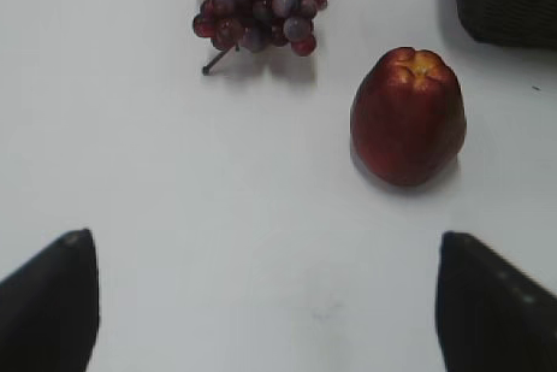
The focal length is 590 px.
**Say whether the arm needs to shift left or right to align with the apple. Reply in plain English.**
right

**Along the approach vector, what's the offset from the TCP to the apple? (Unit: cm) Reply in plain English.**
Approx. 21.7cm.

